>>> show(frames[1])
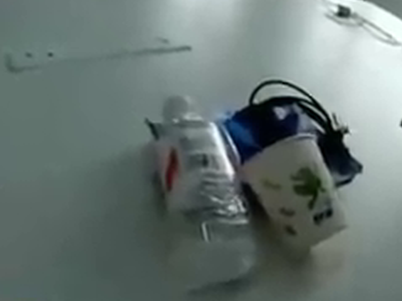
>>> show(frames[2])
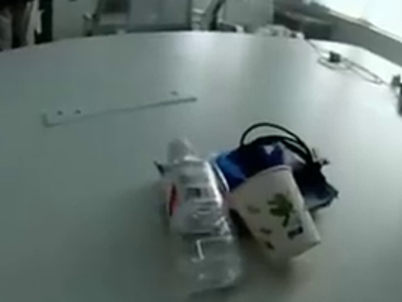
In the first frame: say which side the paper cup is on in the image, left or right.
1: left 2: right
2
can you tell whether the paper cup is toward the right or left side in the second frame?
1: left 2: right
2
